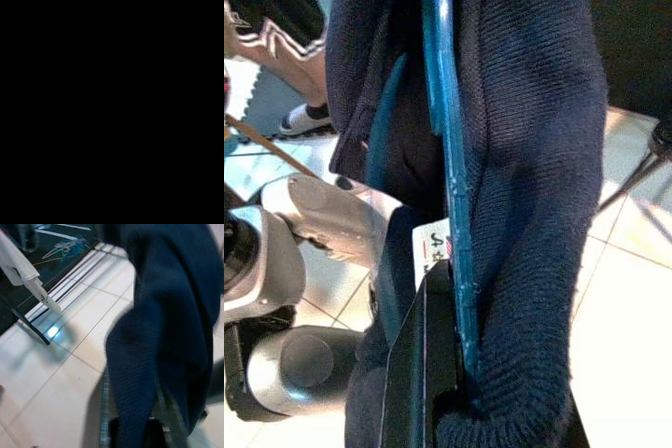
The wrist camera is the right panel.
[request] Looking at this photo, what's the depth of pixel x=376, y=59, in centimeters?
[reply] Around 13.8 centimeters.
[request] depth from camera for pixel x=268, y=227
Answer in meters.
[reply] Around 0.339 meters.
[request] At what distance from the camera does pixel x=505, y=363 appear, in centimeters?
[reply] Around 7.1 centimeters.
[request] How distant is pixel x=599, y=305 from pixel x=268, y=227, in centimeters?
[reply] Around 81.4 centimeters.
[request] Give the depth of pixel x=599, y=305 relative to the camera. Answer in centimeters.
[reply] Around 92.8 centimeters.
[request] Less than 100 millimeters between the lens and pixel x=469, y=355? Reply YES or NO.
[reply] YES.
